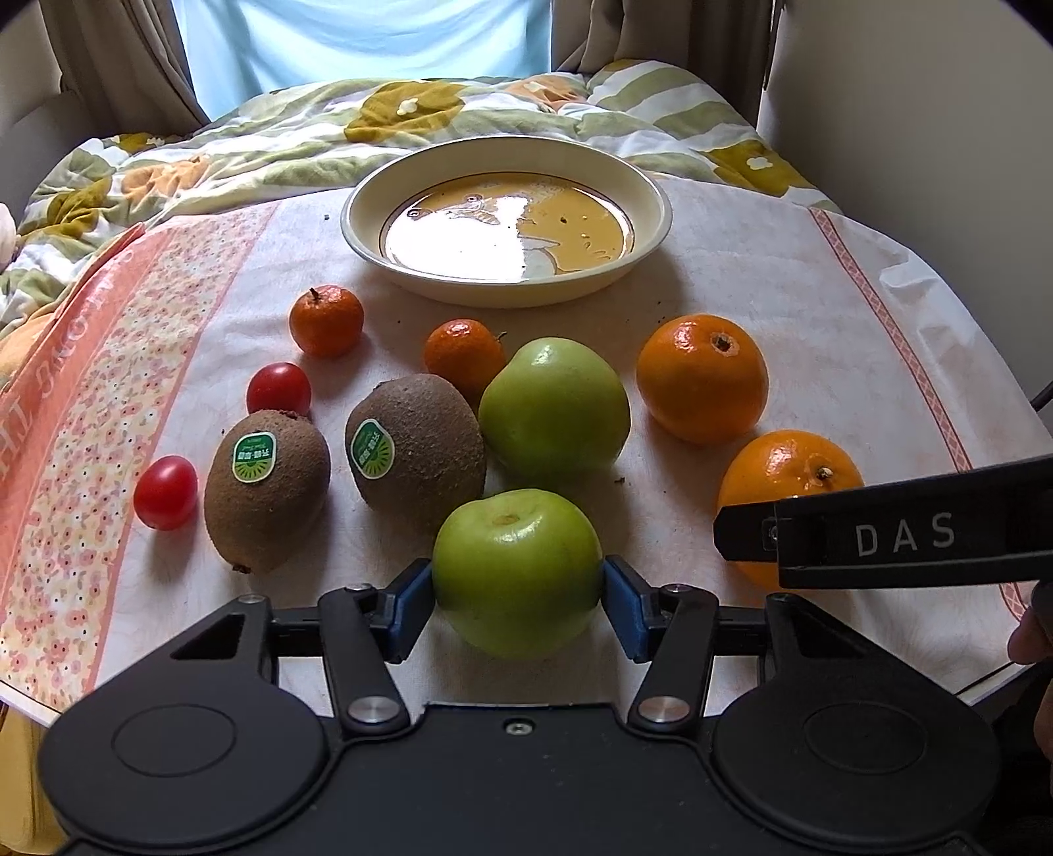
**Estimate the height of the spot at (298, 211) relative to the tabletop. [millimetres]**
0 millimetres

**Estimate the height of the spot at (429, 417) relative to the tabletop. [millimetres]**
39 millimetres

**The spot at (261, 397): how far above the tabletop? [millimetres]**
22 millimetres

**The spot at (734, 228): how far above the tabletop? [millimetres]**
0 millimetres

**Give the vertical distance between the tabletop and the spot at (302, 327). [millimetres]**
22 millimetres

